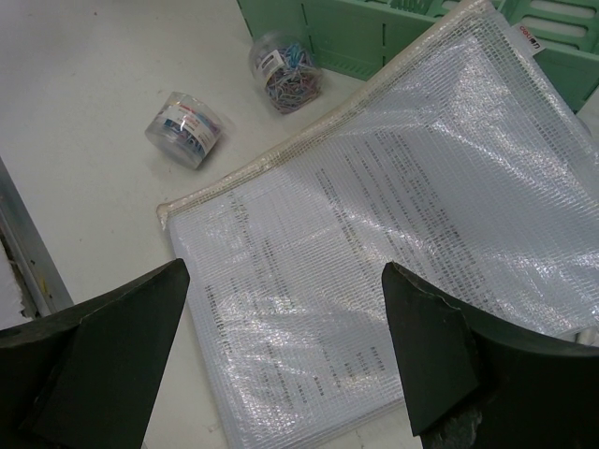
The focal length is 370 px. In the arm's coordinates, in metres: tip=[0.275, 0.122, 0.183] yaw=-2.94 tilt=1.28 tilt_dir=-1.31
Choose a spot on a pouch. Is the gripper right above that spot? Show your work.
Pouch: at (393, 215)
Spot straight below the gripper: (327, 322)
Error right in the image ≈ 0.056 m
Error up in the image ≈ 0.081 m
Image right, in the arm's axes = (cos(yaw), sin(yaw)) = (cos(-2.94), sin(-2.94)) = (-0.980, -0.200)
Image up, in the arm's axes = (-sin(yaw), cos(yaw)) = (0.200, -0.980)
Move = error right · image right + error up · image up = 0.056 · (-0.980, -0.200) + 0.081 · (0.200, -0.980) = (-0.039, -0.091) m
Goal = tip + move = (0.275, 0.122) + (-0.039, -0.091) = (0.236, 0.031) m
Distance to move = √((-0.039)² + (-0.091)²) = 0.099 m
Lined up (within 0.02 m)? 0.099 ≥ 0.02, so no
